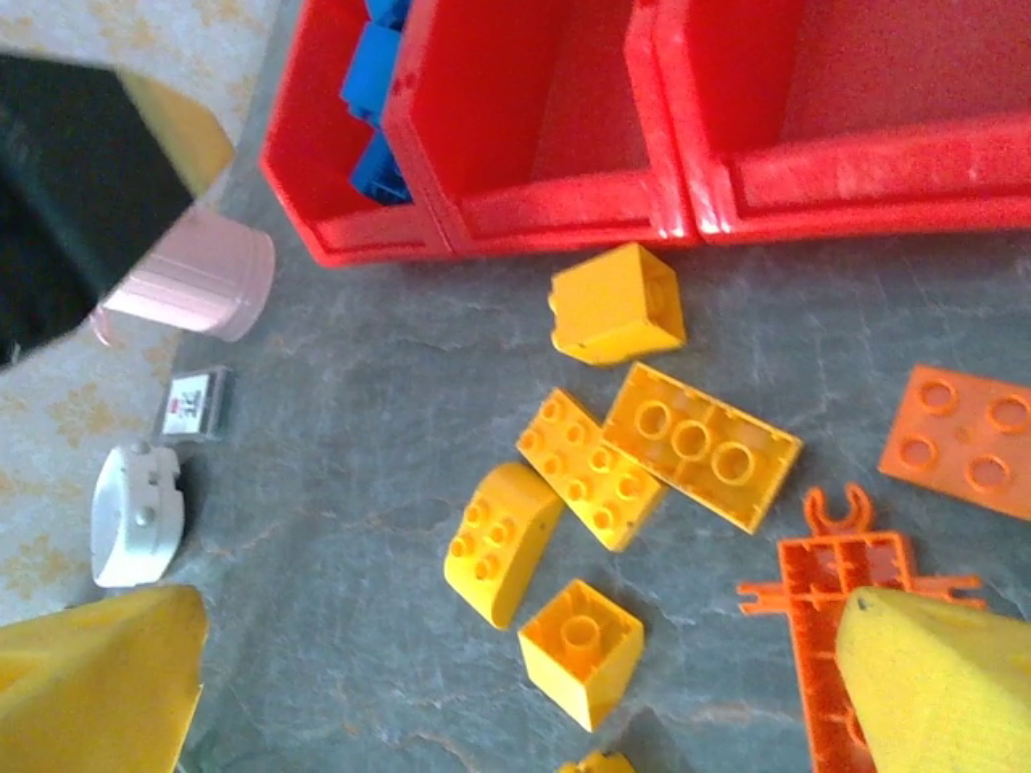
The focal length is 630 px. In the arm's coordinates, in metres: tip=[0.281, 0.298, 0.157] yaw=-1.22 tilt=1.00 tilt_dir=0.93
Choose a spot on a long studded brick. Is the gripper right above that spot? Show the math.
Long studded brick: pixel (701, 443)
Spot straight below the gripper: (790, 606)
Gap right in the picture: about -0.024 m
Gap up in the picture: about 0.051 m
Picture right, in the arm's axes = (cos(yaw), sin(yaw)) = (cos(-1.22), sin(-1.22)) = (0.344, -0.939)
Picture up, in the arm's axes = (-sin(yaw), cos(yaw)) = (0.939, 0.344)
Move = gap right * picture right + gap up * picture up = -0.024 * (0.344, -0.939) + 0.051 * (0.939, 0.344) = (0.040, 0.040) m
Goal = tip + move = (0.281, 0.298) + (0.040, 0.040) = (0.321, 0.338) m
Length of the move = sqrt(0.040^2 + 0.040^2) = 0.057 m
Lined up (within 0.02 m)? 0.057 >= 0.02, so no
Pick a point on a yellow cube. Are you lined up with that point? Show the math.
Yellow cube: pixel (616, 305)
Spot straight below the gripper: (790, 606)
Gap right in the picture: about -0.044 m
Gap up in the picture: about 0.102 m
Picture right, in the arm's axes = (cos(yaw), sin(yaw)) = (cos(-1.22), sin(-1.22)) = (0.344, -0.939)
Picture up, in the arm's axes = (-sin(yaw), cos(yaw)) = (0.939, 0.344)
Move = gap right * picture right + gap up * picture up = -0.044 * (0.344, -0.939) + 0.102 * (0.939, 0.344) = (0.081, 0.076) m
Goal = tip + move = (0.281, 0.298) + (0.081, 0.076) = (0.362, 0.374) m
Length of the move = sqrt(0.081^2 + 0.076^2) = 0.111 m
Lined up (within 0.02 m)? 0.111 >= 0.02, so no
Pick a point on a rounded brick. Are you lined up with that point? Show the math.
Rounded brick: pixel (501, 540)
Spot straight below the gripper: (790, 606)
Gap right in the picture: about -0.108 m
Gap up in the picture: about 0.023 m
Picture right, in the arm's axes = (cos(yaw), sin(yaw)) = (cos(-1.22), sin(-1.22)) = (0.344, -0.939)
Picture up, in the arm's axes = (-sin(yaw), cos(yaw)) = (0.939, 0.344)
Move = gap right * picture right + gap up * picture up = -0.108 * (0.344, -0.939) + 0.023 * (0.939, 0.344) = (-0.016, 0.109) m
Goal = tip + move = (0.281, 0.298) + (-0.016, 0.109) = (0.265, 0.407) m
Length of the move = sqrt((-0.016)^2 + 0.109^2) = 0.110 m
Lined up (within 0.02 m)? 0.110 >= 0.02, so no
